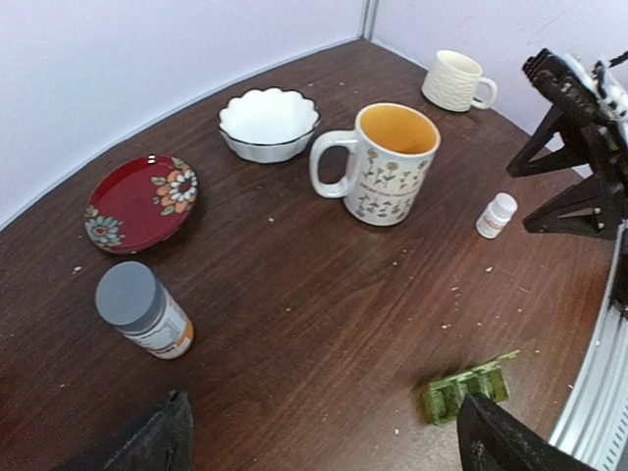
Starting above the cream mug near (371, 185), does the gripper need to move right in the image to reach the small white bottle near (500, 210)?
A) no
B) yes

B

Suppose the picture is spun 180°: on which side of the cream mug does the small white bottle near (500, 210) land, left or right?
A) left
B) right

A

